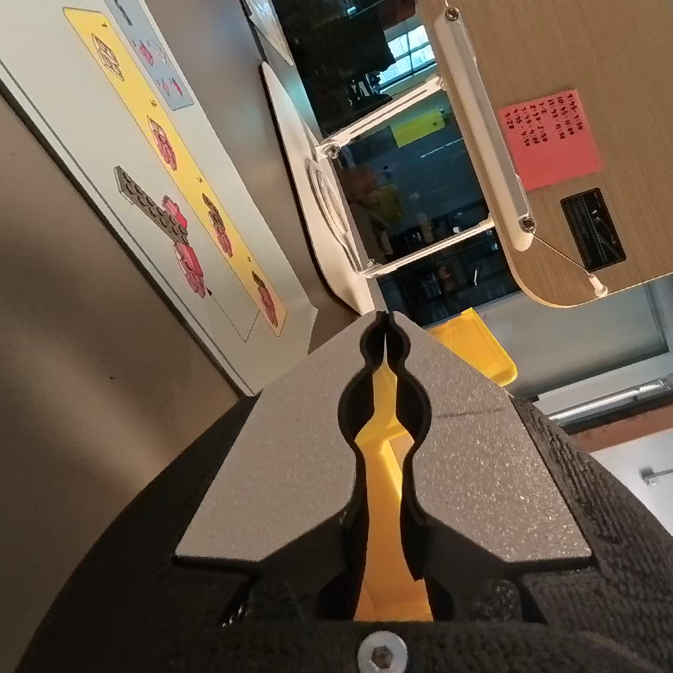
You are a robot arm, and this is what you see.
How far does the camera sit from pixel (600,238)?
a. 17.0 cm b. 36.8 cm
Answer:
b
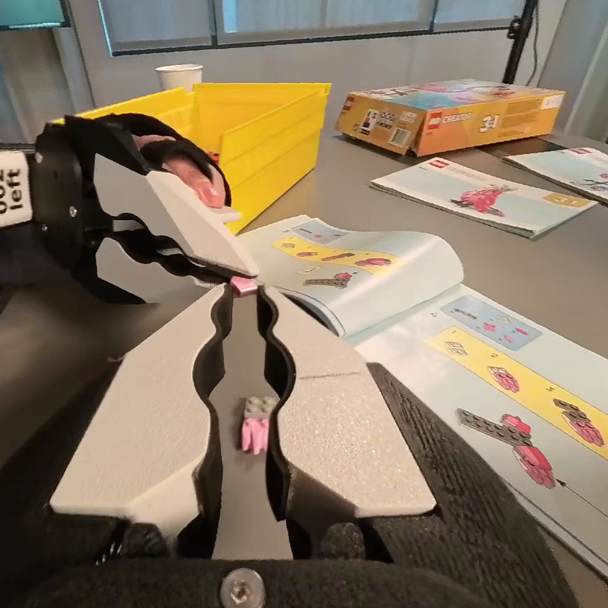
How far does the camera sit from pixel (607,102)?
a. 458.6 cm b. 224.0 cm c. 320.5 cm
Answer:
c
